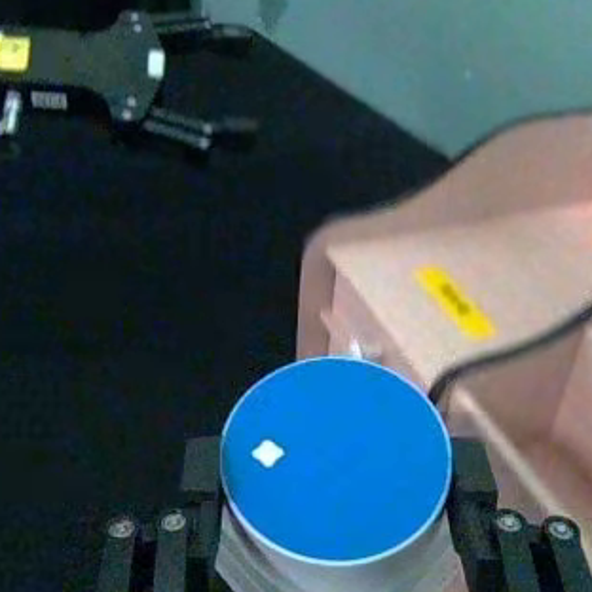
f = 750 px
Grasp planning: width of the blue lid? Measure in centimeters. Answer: 4.5 cm
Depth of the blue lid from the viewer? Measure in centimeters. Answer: 15.0 cm
